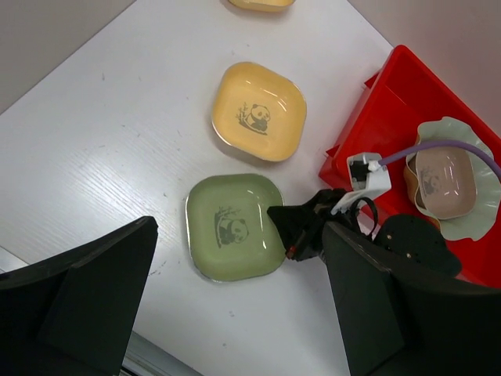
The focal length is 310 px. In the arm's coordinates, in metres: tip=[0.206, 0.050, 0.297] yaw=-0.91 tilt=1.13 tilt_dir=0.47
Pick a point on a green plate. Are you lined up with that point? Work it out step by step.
Green plate: pixel (232, 226)
Spot straight below the gripper: (168, 243)
Gap right in the image ≈ 0.089 m
Gap up in the image ≈ 0.027 m
Image right, in the arm's axes = (cos(yaw), sin(yaw)) = (cos(-0.91), sin(-0.91)) = (0.614, -0.790)
Image up, in the arm's axes = (-sin(yaw), cos(yaw)) = (0.790, 0.614)
Move = gap right × image right + gap up × image up = 0.089 × (0.614, -0.790) + 0.027 × (0.790, 0.614) = (0.076, -0.054) m
Goal = tip + move = (0.206, 0.050) + (0.076, -0.054) = (0.282, -0.004) m
Length of the move = √(0.076² + (-0.054)²) = 0.093 m
Lined up (within 0.02 m)? 0.093 ≥ 0.02, so no
